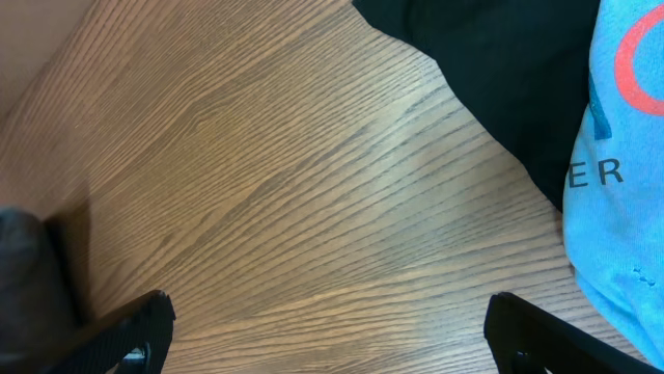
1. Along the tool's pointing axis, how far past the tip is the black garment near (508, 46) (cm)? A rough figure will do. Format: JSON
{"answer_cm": 15}
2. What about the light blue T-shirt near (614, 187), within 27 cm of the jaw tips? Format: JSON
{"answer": true}
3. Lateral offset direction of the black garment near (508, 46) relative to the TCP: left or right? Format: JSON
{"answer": "right"}
